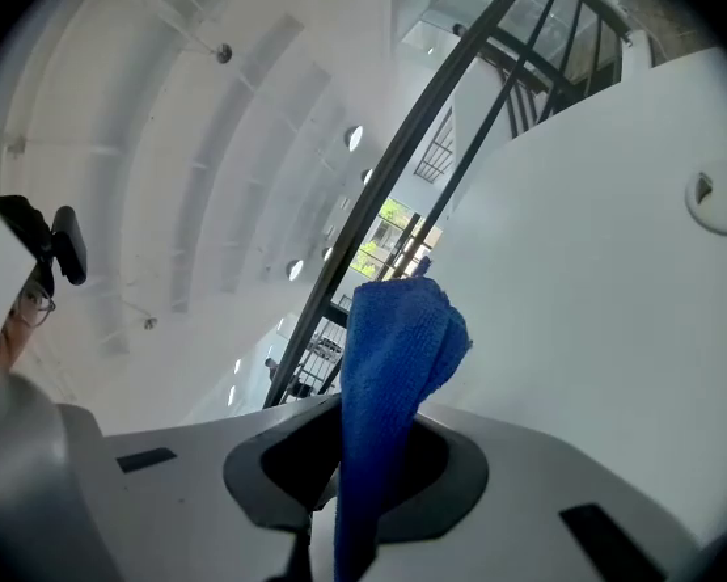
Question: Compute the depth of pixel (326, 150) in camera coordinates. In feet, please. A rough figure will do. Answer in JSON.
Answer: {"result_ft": 15}

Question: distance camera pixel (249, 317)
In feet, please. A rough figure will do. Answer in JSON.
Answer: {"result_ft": 15}

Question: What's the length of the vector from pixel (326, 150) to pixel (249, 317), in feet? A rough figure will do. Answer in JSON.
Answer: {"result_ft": 16}

